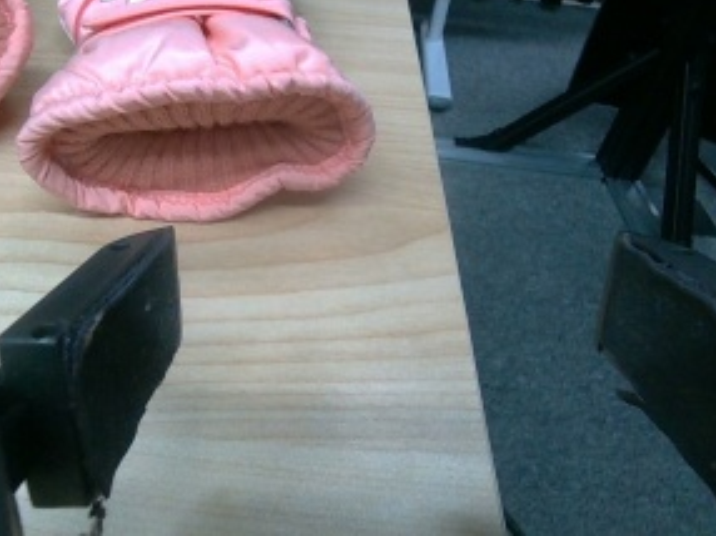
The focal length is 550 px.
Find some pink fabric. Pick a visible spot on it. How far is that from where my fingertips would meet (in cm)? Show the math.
Where the fingertips would meet: at (377, 266), depth ≈ 11.2 cm
Pink fabric: at (196, 116), depth ≈ 14.6 cm
Ahead = object depth − fingertip depth = 14.6 − 11.2 = 3.4 cm
Right of the fingertips ≈ -4.6 cm
Down from the fingertips ≈ -3.8 cm
Total distance = √(ahead² + right² + down²) = √(3.4² + (-4.6)² + (-3.8)²) = 6.9 cm
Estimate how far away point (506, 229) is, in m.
1.10
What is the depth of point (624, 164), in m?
1.23
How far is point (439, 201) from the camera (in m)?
0.19
